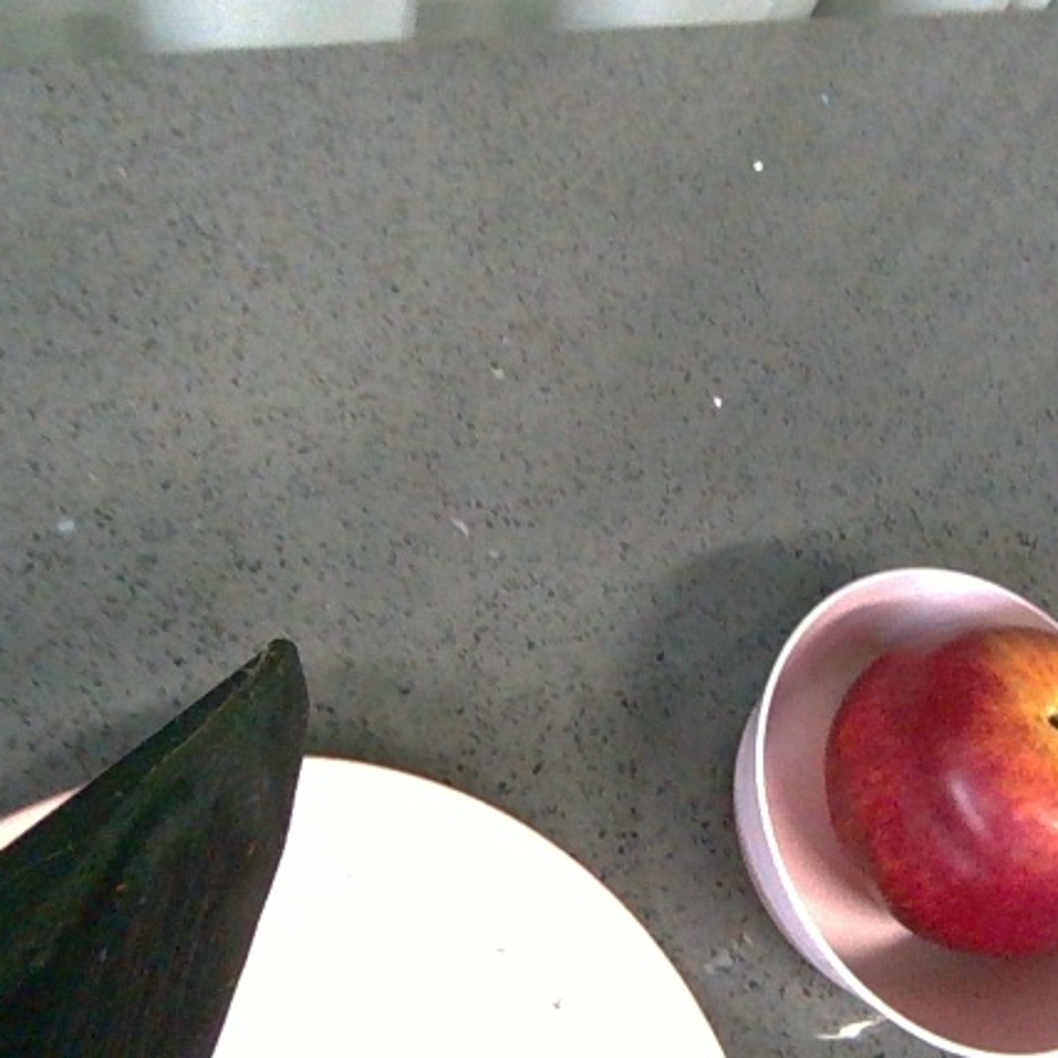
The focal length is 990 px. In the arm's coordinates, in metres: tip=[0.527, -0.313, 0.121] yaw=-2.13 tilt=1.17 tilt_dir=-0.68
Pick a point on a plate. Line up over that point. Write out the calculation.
Plate: at (424, 927)
Where the gripper would land: (429, 966)
Offset right in the image ≈ -0.003 m
Offset up in the image ≈ 0.008 m
Image right, in the arm's axes = (cos(yaw), sin(yaw)) = (cos(-2.13), sin(-2.13)) = (-0.531, -0.848)
Image up, in the arm's axes = (-sin(yaw), cos(yaw)) = (0.848, -0.531)
Move = offset right * image right + offset up * image up = -0.003 * (-0.531, -0.848) + 0.008 * (0.848, -0.531) = (0.008, -0.002) m
New position = tip + move = (0.527, -0.313) + (0.008, -0.002) = (0.535, -0.315) m
Distance to move = sqrt(0.008^2 + (-0.002)^2) = 0.008 m
Lined up before moving (within 0.02 m)? 0.008 < 0.02, so yes
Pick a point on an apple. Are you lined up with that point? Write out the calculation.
Apple: at (970, 799)
Where the gripper would land: (429, 966)
Offset right in the image ≈ 0.111 m
Offset up in the image ≈ 0.032 m
Image right, in the arm's axes = (cos(yaw), sin(yaw)) = (cos(-2.13), sin(-2.13)) = (-0.531, -0.848)
Image up, in the arm's axes = (-sin(yaw), cos(yaw)) = (0.848, -0.531)
Move = offset right * image right + offset up * image up = 0.111 * (-0.531, -0.848) + 0.032 * (0.848, -0.531) = (-0.032, -0.111) m
New position = tip + move = (0.527, -0.313) + (-0.032, -0.111) = (0.495, -0.424) m
Distance to move = sqrt((-0.032)^2 + (-0.111)^2) = 0.116 m
Lined up (within 0.02 m)? 0.116 >= 0.02, so no
